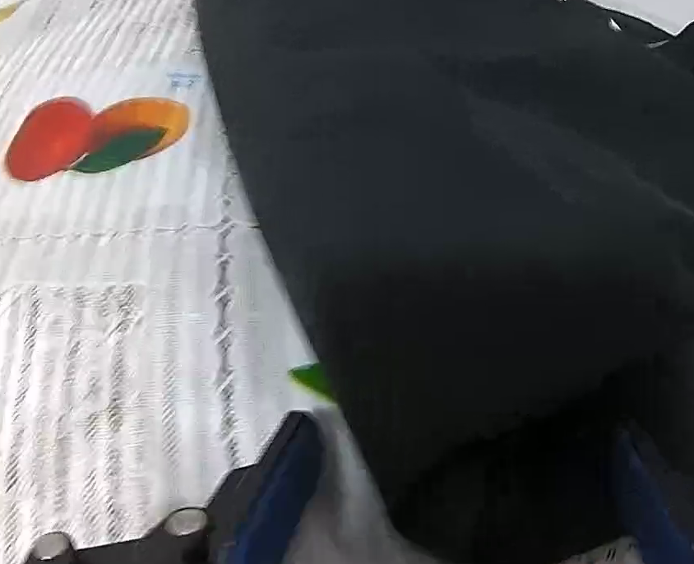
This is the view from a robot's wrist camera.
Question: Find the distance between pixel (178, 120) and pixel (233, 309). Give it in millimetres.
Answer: Roughly 98 millimetres.

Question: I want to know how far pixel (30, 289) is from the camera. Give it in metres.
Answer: 0.138 metres or so.

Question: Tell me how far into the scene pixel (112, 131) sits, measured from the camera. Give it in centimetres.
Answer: I'd say 18.9 centimetres.

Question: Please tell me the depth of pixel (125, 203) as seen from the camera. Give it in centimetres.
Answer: Its depth is about 16.6 centimetres.

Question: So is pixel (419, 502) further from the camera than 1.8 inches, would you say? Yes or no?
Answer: Yes.

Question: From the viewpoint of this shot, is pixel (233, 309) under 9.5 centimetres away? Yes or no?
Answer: No.

